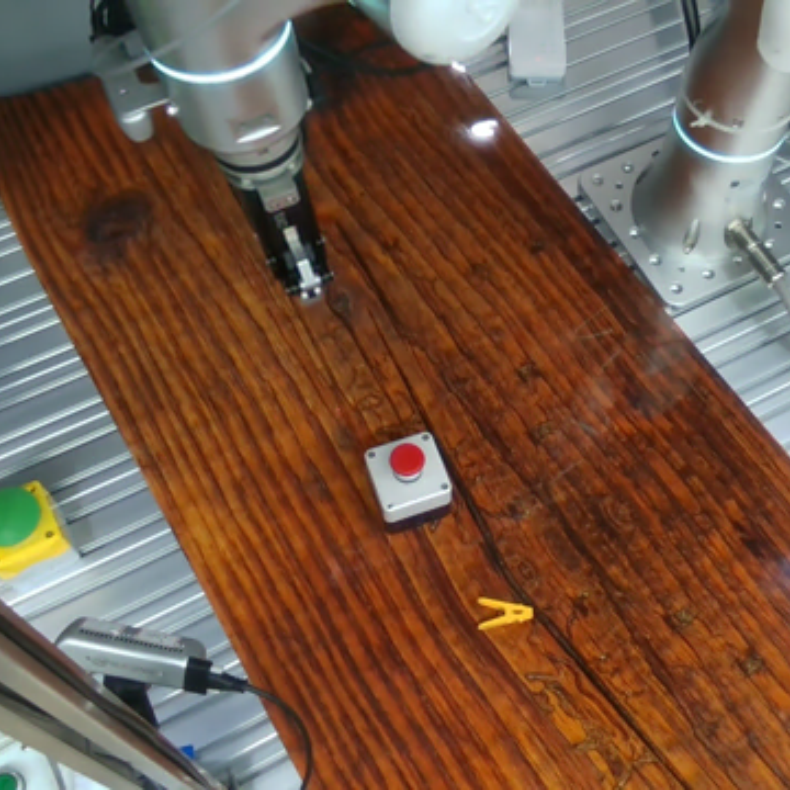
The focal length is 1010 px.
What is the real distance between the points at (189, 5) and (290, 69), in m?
0.103
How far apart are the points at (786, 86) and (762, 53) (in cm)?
5.8
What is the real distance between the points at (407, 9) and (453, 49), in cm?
4.3
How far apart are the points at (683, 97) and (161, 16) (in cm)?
61.8
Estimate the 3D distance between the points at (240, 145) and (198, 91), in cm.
5.0
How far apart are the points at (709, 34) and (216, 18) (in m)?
0.553
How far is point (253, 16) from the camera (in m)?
0.646
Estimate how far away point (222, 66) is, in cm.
66.1
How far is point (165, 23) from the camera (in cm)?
62.9
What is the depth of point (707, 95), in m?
1.025
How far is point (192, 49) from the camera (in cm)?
64.7
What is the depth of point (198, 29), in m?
0.632
